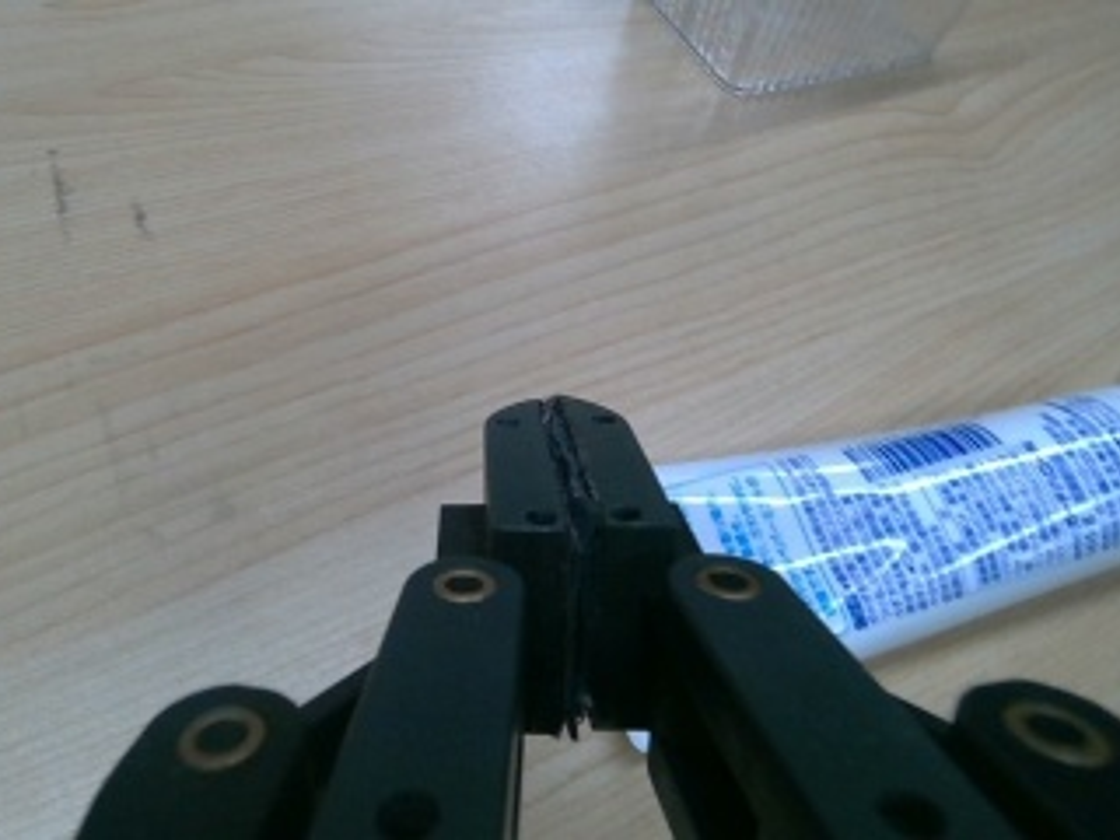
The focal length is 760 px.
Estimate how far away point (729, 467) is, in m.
0.175
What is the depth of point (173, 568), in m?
0.170
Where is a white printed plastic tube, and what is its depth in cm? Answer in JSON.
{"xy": [918, 526], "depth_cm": 15.9}
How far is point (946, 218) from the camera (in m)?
0.254
